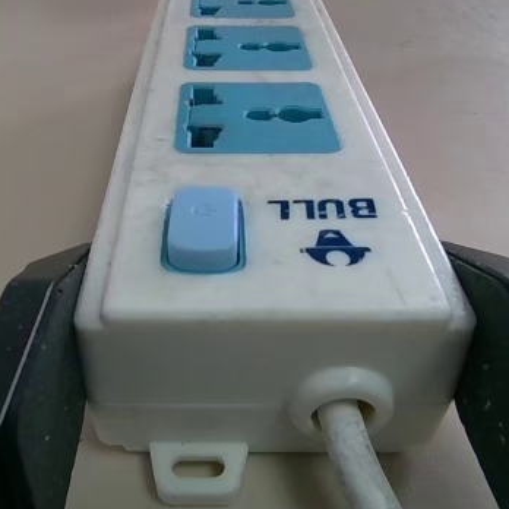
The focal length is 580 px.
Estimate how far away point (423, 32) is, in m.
0.26
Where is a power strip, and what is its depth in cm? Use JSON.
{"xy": [271, 283], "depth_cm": 8.5}
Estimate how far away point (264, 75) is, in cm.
14.9
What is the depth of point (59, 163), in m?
0.18
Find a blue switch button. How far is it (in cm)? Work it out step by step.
Pixel: (202, 218)
Endpoints: (166, 229), (242, 229)
Span in the image = 242 − 166 = 76 px
Physical span ≈ 1.2 cm
Depth = focal length × physical span / span in the image = 580 × 1.2 / 76 = 9.2 cm
